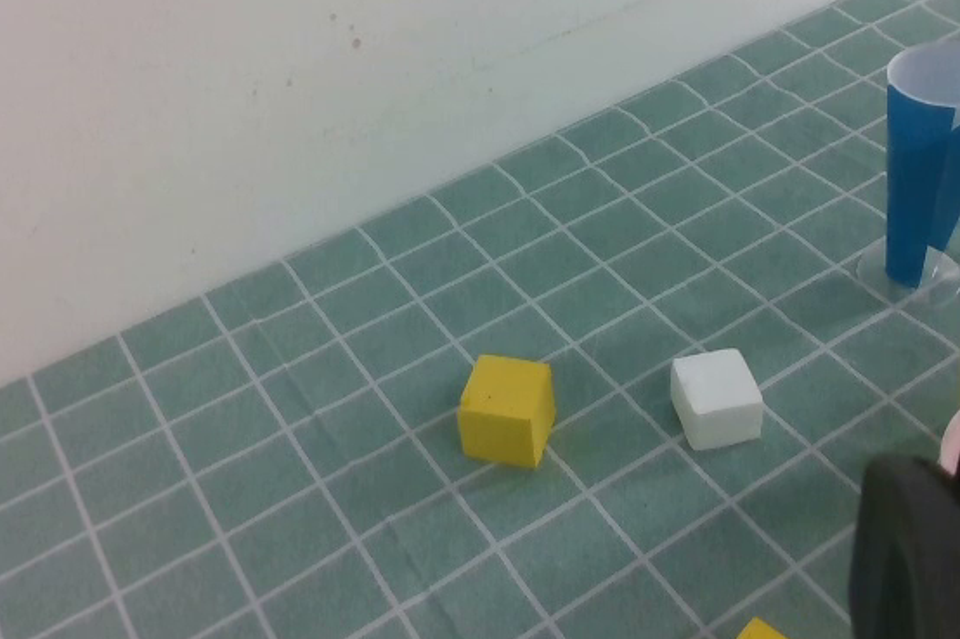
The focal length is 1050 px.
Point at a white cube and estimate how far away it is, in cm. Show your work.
Position in the image: (716, 395)
Edge pixels: (705, 353), (728, 444)
Apparent size = √((728 − 705)² + (444 − 353)²) = 94 px
Physical size ≈ 4.3 cm
Distance from the camera = focal length × physical size / apparent size = 1050 × 4.3 / 94 = 48.0 cm
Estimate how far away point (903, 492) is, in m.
0.103
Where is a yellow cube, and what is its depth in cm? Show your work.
Position in the image: (505, 416)
Edge pixels: (497, 462), (515, 359)
Apparent size = √((515 − 497)² + (462 − 359)²) = 105 px
Physical size ≈ 4.9 cm
Distance from the camera = focal length × physical size / apparent size = 1050 × 4.9 / 105 = 49.0 cm
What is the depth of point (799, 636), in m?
0.420
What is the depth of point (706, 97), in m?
0.733
